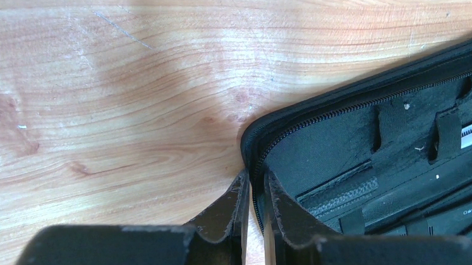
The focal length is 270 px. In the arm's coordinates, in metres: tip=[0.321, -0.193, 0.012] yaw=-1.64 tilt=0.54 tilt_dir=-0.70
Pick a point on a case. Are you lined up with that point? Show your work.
Case: at (363, 154)
Spot straight below the gripper: (253, 172)
Gap right in the picture ~ 0.069 m
Gap up in the picture ~ 0.003 m
Picture right, in the arm's axes = (cos(yaw), sin(yaw)) = (cos(-1.64), sin(-1.64)) = (-0.069, -0.998)
Picture up, in the arm's axes = (-sin(yaw), cos(yaw)) = (0.998, -0.069)
Move = gap right * picture right + gap up * picture up = 0.069 * (-0.069, -0.998) + 0.003 * (0.998, -0.069) = (-0.002, -0.069) m
Goal = tip + move = (0.321, -0.193) + (-0.002, -0.069) = (0.319, -0.262) m
Distance to move = sqrt((-0.002)**2 + (-0.069)**2) = 0.069 m
Lined up (within 0.02 m)? 0.069 >= 0.02, so no
